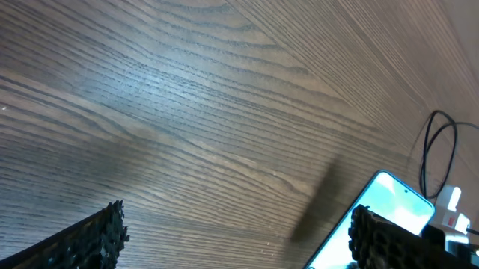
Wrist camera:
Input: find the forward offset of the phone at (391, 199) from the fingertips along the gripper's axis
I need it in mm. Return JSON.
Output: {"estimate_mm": 152}
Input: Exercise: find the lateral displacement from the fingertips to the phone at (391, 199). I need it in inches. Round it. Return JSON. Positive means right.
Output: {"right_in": 7}
